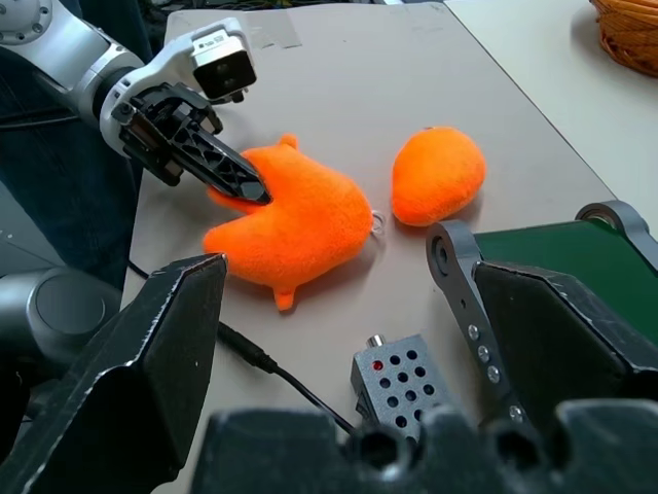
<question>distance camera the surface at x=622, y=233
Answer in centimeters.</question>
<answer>22.5 cm</answer>
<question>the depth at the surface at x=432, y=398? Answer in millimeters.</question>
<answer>199 mm</answer>
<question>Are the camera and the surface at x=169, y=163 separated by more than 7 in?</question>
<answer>Yes</answer>
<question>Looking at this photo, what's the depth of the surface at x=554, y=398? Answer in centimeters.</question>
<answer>7.3 cm</answer>
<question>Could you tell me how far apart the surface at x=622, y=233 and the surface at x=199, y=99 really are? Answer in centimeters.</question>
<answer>27.0 cm</answer>
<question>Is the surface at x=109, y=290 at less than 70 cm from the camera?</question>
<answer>Yes</answer>
